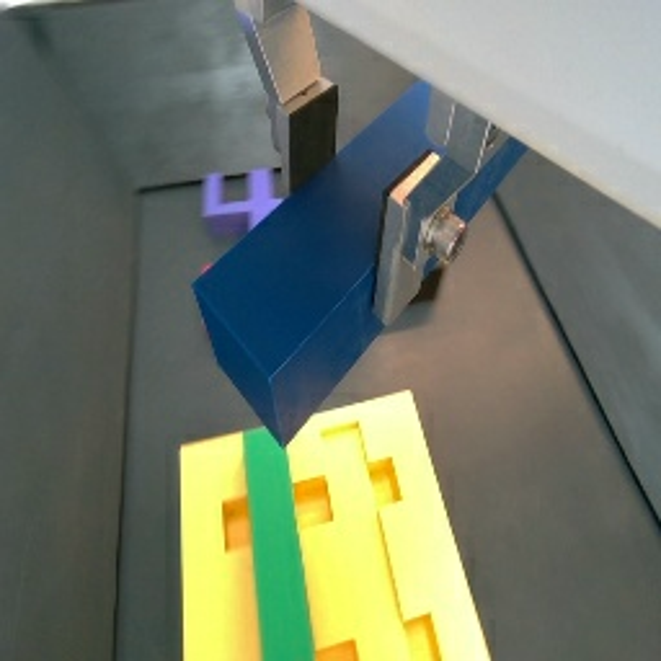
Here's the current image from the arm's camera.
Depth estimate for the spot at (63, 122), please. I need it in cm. 53.7 centimeters
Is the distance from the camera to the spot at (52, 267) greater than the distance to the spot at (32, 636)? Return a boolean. true
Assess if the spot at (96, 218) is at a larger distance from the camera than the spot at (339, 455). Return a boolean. true
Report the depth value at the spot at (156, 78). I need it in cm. 58.6 centimeters
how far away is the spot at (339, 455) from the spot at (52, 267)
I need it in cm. 34.7 centimeters
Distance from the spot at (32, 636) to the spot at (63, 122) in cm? 46.7 centimeters
